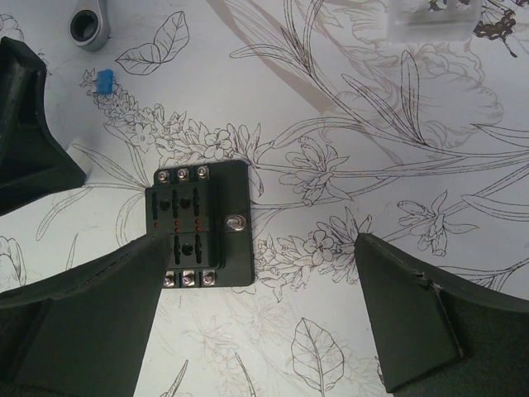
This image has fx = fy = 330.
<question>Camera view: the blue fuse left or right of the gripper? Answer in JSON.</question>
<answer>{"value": "left"}</answer>
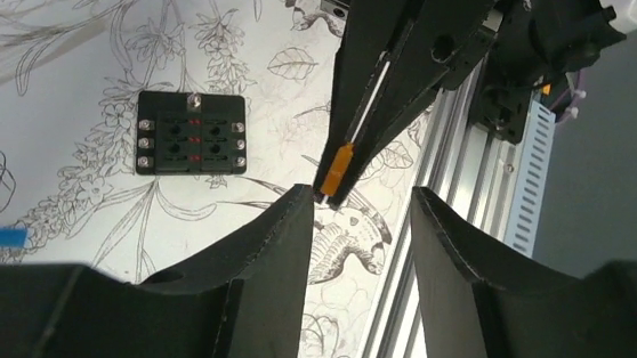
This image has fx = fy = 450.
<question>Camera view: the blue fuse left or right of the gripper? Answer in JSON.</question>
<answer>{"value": "left"}</answer>
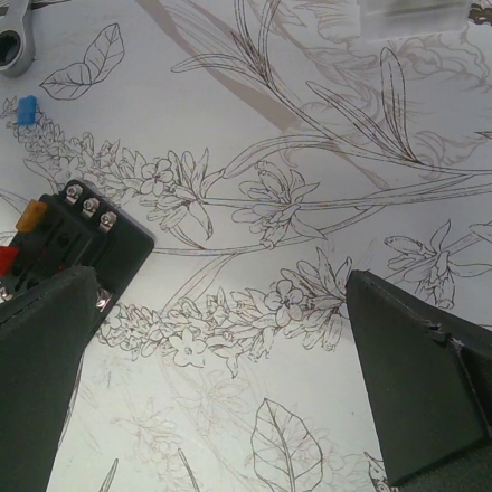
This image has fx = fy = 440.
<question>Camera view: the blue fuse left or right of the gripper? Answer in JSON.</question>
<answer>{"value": "left"}</answer>
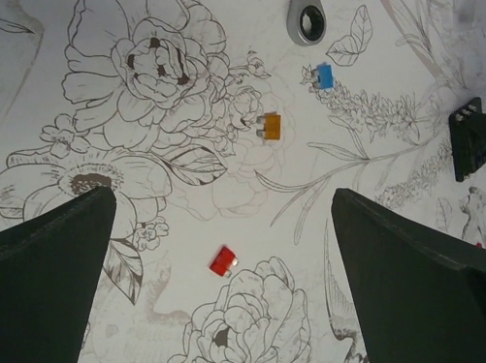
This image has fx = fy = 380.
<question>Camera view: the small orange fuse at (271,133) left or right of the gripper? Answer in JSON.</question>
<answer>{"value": "right"}</answer>
